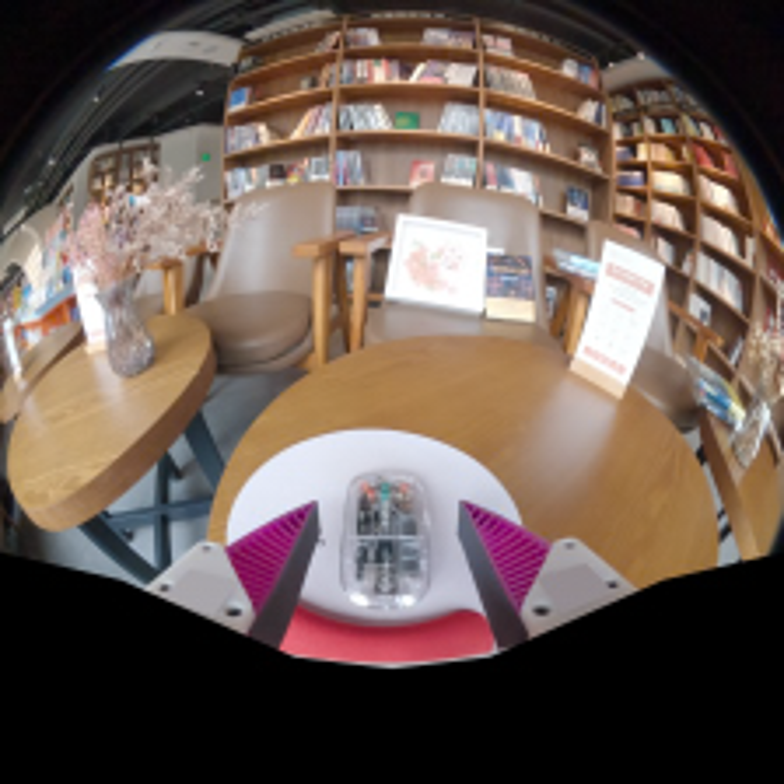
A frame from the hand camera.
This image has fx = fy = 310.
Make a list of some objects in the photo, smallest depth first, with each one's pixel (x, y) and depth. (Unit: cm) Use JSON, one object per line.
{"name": "white round placemat", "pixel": [320, 470], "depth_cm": 26.1}
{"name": "round wooden table", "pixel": [593, 467], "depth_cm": 27.2}
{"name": "white sign card", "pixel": [628, 292], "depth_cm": 32.5}
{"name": "book", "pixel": [509, 278], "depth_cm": 85.2}
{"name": "brown leather chair", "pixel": [512, 222], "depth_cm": 86.9}
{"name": "brown leather chair", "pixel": [267, 306], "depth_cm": 87.0}
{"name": "white framed picture", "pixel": [442, 264], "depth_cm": 87.0}
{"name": "book", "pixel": [575, 197], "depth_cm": 141.2}
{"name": "book", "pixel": [421, 173], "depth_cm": 163.4}

